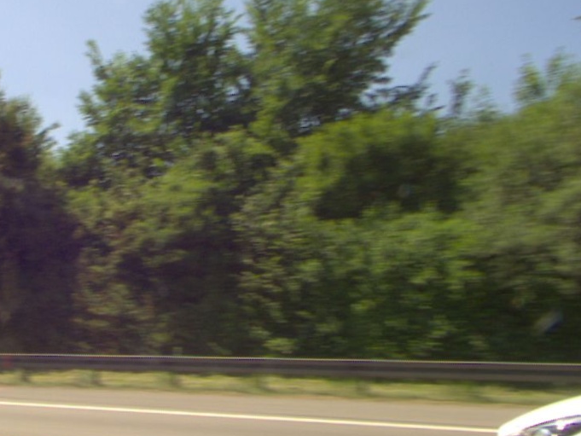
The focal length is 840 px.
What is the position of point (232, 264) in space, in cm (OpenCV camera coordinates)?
(-172, 133, 2531)

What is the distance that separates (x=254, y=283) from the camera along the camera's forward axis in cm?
2431

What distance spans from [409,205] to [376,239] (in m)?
1.70

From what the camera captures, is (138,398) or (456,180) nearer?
(138,398)

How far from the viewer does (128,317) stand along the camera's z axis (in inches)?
986

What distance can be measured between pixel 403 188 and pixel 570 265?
5776mm

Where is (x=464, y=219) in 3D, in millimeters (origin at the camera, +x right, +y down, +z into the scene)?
(4290, 104, 23339)

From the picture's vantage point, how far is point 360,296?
897 inches

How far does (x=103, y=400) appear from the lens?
15265 millimetres

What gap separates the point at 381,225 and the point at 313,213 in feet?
6.73

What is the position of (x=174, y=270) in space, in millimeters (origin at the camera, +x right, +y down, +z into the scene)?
(-3515, 1519, 25623)

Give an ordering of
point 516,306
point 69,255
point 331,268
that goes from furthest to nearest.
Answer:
point 69,255
point 331,268
point 516,306

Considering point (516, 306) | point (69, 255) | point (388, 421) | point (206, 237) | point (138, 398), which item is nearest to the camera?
point (388, 421)

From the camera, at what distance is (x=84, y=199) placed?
2854 centimetres

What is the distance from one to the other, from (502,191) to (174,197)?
909cm

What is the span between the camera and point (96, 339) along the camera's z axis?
25.2 meters

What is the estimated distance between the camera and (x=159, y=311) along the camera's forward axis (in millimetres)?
25073

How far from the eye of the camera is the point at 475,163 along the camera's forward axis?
25110 mm

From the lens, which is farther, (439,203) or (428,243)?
(439,203)

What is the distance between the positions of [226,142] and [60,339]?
789 centimetres

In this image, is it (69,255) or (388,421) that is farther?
(69,255)

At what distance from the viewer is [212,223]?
2530cm

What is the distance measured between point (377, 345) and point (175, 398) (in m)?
7.59
